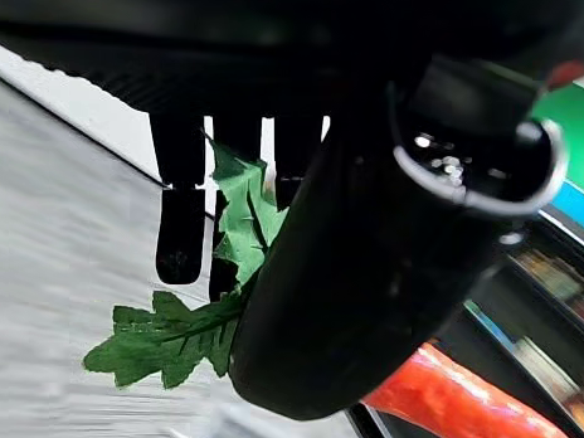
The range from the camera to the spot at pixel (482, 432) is 14.8cm.
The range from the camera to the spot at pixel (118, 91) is 7.4cm.
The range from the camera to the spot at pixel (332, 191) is 5.8cm.
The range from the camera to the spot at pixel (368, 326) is 6.5cm.
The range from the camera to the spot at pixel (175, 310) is 13.4cm.
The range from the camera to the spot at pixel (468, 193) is 5.1cm.
